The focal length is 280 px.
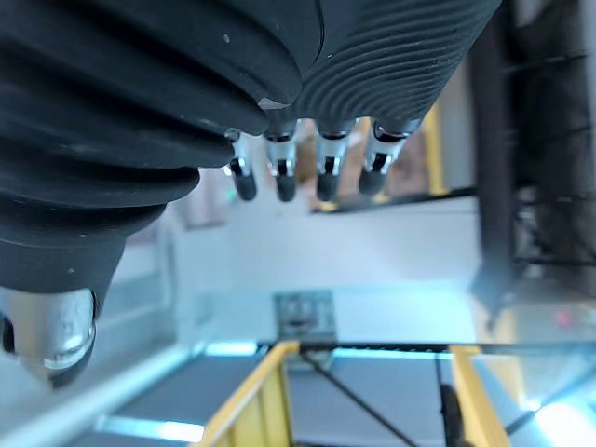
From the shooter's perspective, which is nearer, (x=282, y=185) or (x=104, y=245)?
(x=104, y=245)

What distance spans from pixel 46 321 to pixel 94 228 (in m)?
0.050

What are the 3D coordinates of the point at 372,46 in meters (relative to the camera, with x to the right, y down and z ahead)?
(0.019, -0.044, 0.066)

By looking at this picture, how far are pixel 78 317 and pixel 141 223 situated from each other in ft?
0.152

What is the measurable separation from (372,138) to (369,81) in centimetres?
6.7

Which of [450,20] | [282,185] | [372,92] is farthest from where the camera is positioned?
[282,185]

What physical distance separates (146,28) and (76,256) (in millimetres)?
65

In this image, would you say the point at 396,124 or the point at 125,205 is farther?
the point at 396,124

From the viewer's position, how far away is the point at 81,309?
9.3 centimetres

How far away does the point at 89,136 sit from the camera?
0.152ft

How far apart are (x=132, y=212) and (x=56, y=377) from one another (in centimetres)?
7.4

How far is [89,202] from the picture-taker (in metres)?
0.056

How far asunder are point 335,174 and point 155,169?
0.417 feet

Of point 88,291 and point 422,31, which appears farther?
point 88,291

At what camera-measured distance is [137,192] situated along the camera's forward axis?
6.3cm

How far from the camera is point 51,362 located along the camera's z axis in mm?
94

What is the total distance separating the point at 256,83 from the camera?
0.198 ft

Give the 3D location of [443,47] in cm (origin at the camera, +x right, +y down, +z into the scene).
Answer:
(3.7, -4.5, 6.8)

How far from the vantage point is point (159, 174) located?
0.068 meters

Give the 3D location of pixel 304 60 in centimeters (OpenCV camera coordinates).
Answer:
(0.3, -4.0, 6.4)

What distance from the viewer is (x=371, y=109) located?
0.092 meters

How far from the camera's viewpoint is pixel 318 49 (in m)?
0.063

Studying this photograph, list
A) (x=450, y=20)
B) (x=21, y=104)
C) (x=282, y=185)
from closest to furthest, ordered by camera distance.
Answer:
(x=21, y=104), (x=450, y=20), (x=282, y=185)
